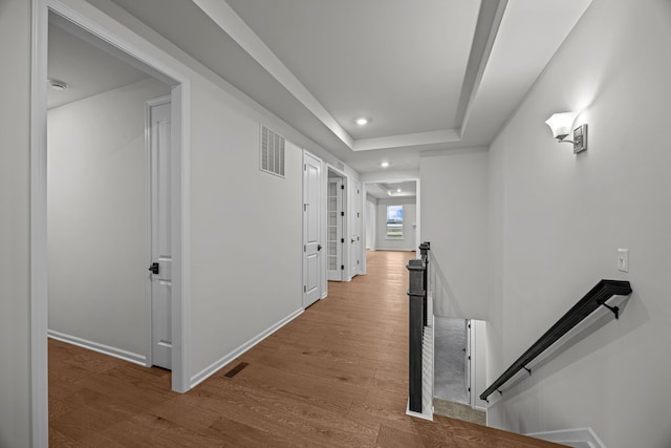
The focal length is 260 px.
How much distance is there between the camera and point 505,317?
3.22 metres

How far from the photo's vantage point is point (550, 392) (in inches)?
76.2

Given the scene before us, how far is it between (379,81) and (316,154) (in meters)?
1.80

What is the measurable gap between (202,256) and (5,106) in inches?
53.6

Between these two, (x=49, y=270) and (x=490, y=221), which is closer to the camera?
(x=49, y=270)

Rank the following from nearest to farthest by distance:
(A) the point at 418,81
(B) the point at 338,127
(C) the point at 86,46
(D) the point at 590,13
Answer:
(D) the point at 590,13
(C) the point at 86,46
(A) the point at 418,81
(B) the point at 338,127

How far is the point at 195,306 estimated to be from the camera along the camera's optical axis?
214 cm

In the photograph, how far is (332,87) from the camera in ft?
9.77

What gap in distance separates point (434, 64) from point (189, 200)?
2558mm

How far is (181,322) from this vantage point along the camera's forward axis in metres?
2.02

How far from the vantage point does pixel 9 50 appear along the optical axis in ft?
3.79

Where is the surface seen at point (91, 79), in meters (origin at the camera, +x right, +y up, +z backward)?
(-2.31, 1.37, -2.48)

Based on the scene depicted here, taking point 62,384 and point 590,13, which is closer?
point 590,13

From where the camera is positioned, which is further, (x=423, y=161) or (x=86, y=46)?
(x=423, y=161)

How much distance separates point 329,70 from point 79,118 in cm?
273

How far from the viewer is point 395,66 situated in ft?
8.46

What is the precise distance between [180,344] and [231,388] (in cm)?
54

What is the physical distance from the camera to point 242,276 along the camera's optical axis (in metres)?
2.70

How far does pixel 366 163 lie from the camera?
19.0ft

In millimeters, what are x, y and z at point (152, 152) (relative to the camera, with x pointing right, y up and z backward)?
(-1673, 652, -2393)

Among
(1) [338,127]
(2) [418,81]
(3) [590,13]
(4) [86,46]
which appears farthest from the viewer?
(1) [338,127]

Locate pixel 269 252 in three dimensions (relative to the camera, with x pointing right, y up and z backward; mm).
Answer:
(-796, -344, -3180)

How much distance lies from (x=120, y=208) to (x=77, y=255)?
86 centimetres
